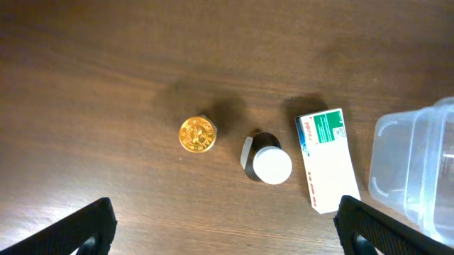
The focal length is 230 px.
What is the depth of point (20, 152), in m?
0.294
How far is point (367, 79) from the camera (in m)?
0.303
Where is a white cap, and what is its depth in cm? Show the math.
Pixel: (272, 165)
Edges: (258, 151), (286, 178)
Size in the image = sqrt((286 - 258)^2 + (178 - 151)^2) = 39 px
Actual size ≈ 3.3 cm
Distance = focal length * actual size / size in the image = 230 * 3.3 / 39 = 19.5 cm
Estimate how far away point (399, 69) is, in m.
0.304
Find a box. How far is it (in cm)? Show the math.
Pixel: (320, 126)
Edges: (305, 166), (350, 156)
Size in the image = sqrt((350 - 305)^2 + (166 - 156)^2) = 46 px
Actual size ≈ 5.3 cm
Distance = focal length * actual size / size in the image = 230 * 5.3 / 46 = 26.5 cm
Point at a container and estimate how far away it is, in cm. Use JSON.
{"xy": [412, 166], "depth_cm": 22.5}
